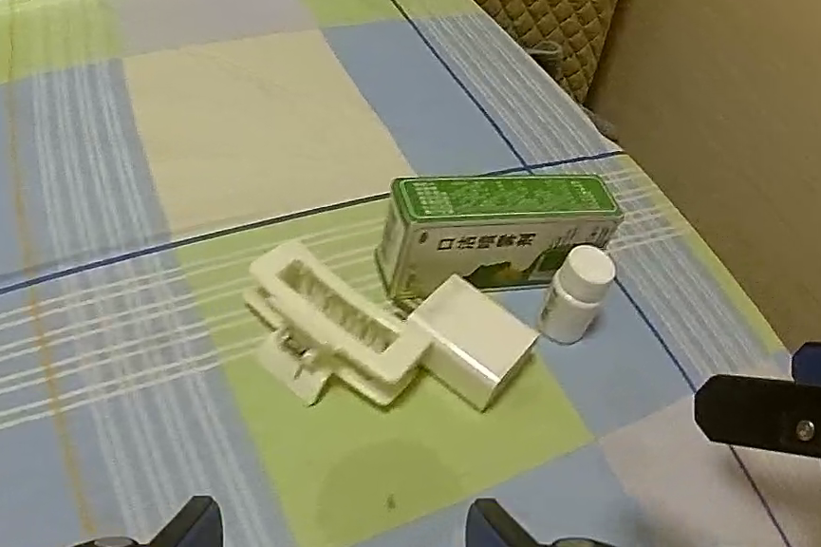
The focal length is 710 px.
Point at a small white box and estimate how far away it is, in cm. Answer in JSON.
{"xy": [482, 345], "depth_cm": 31.1}
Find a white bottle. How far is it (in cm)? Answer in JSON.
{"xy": [577, 292], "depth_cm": 32.1}
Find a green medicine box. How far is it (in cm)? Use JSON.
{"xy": [501, 231], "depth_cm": 32.4}
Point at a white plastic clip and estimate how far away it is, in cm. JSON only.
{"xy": [330, 330], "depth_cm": 30.1}
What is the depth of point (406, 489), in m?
0.29
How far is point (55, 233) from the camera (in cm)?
34.4
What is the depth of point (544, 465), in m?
0.31
